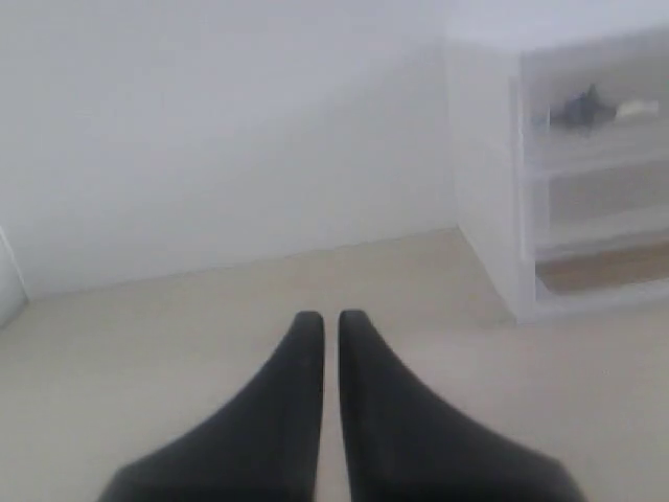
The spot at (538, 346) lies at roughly 406 mm from the camera.
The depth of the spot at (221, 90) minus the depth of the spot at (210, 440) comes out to 501 mm.
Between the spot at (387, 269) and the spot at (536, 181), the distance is 201 mm.
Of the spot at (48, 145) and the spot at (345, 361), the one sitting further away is the spot at (48, 145).
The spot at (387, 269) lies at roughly 565 mm from the camera.
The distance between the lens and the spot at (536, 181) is 413 mm.
